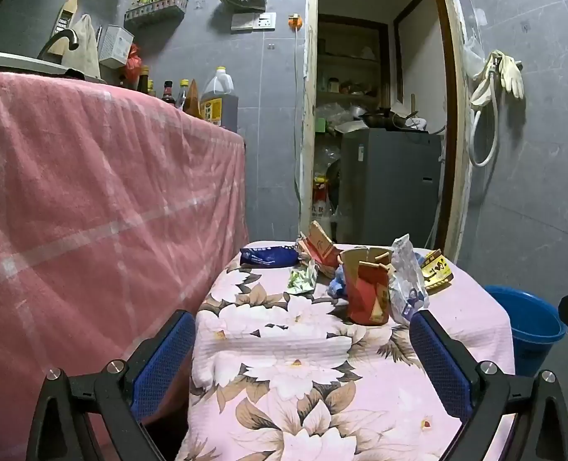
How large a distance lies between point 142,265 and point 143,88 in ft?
2.434

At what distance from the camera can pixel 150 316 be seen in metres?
0.211

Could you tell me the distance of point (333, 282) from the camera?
34.8 centimetres

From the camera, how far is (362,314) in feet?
0.896

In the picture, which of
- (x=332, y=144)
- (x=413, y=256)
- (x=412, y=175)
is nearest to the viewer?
(x=413, y=256)

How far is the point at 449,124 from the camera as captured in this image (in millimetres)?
961

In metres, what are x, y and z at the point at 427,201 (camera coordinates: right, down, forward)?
(0.845, -0.179, 1.336)

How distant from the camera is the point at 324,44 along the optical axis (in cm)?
185.4

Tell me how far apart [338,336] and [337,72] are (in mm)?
2340

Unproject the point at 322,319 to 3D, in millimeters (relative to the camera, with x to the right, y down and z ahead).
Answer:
(46, 107, 291)

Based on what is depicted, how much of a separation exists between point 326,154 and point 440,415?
2079mm

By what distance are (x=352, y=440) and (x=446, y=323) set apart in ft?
0.654

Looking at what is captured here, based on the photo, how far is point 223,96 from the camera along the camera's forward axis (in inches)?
27.38

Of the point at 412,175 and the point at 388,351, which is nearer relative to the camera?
the point at 388,351

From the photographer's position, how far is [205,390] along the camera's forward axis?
0.196 meters

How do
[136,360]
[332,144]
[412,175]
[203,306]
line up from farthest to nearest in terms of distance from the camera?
1. [332,144]
2. [412,175]
3. [203,306]
4. [136,360]

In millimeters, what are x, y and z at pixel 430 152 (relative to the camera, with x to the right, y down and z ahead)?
(844, -463, 1263)

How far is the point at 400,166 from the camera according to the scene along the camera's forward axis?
1278mm

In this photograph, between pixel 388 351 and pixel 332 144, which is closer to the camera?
pixel 388 351

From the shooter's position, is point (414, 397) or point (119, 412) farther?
point (414, 397)

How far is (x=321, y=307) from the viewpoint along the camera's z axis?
31.7 cm

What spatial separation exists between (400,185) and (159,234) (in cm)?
133.8

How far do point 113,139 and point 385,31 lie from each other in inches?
101.70
